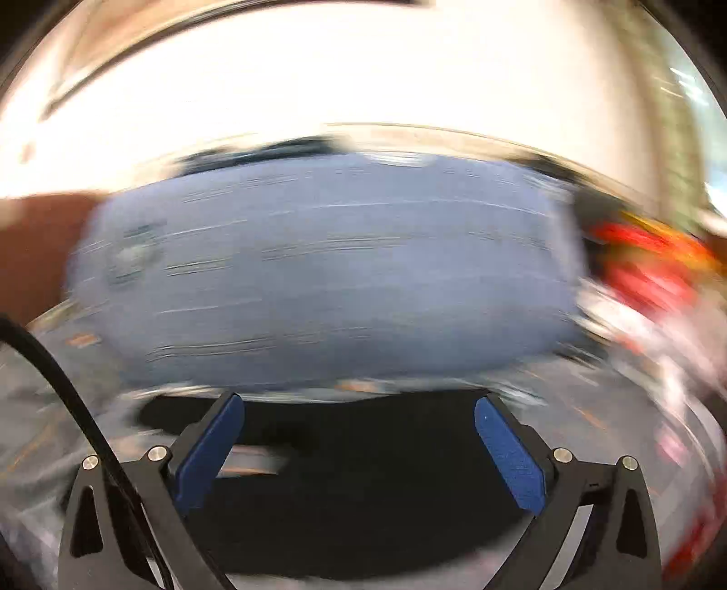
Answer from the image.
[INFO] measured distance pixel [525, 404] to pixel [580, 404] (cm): 9.6
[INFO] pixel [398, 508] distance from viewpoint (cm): 21.4
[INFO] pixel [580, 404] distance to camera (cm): 30.8
